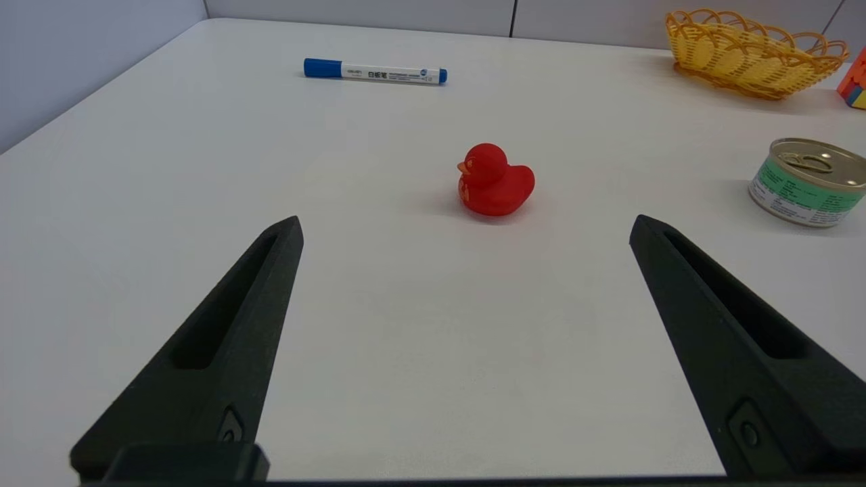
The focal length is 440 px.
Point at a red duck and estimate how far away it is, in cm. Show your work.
Location: (494, 187)
Endpoints: (461, 162), (521, 203)
Span in pixels = √((521 - 461)² + (203 - 162)²) = 73 px
Real span ≈ 4.7 cm
Depth = focal length × real span / span in pixels = 440 × 4.7 / 73 = 28.3 cm
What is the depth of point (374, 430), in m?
0.178
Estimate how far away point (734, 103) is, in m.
0.463
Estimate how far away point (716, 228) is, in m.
0.295
